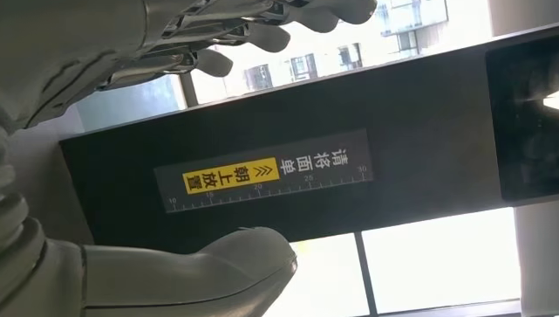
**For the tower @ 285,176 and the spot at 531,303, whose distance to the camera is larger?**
spot at 531,303

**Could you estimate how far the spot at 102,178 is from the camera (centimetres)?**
34.1

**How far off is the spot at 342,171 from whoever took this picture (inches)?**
12.5

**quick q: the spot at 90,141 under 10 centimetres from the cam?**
no

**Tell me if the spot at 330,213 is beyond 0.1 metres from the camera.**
yes

